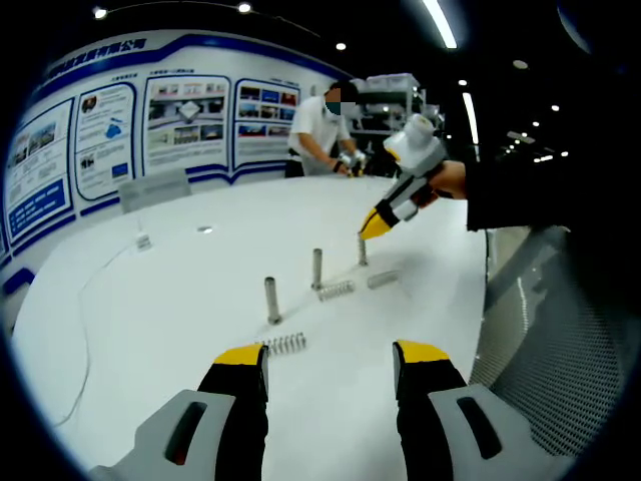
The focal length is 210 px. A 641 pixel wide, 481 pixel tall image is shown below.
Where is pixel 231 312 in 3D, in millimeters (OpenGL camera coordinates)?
(-117, -82, -238)

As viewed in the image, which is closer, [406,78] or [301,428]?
[301,428]

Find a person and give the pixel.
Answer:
(318, 135)

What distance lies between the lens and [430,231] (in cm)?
54.0

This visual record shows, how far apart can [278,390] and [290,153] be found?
1634 mm

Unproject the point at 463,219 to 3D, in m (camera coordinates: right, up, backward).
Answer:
(0.533, 0.102, -0.699)

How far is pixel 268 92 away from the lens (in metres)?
1.967

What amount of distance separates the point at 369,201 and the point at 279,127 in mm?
2108

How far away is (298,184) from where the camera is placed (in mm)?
1114

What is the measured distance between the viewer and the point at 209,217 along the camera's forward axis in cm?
56.8

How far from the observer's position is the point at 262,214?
0.594 m

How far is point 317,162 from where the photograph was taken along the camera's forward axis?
145.8cm

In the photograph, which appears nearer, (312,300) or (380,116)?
(312,300)

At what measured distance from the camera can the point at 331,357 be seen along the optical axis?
0.192 metres

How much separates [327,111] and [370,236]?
1.319 meters

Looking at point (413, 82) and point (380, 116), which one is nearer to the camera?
point (413, 82)

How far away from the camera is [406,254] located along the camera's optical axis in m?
0.407

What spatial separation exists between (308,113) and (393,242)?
1.188m
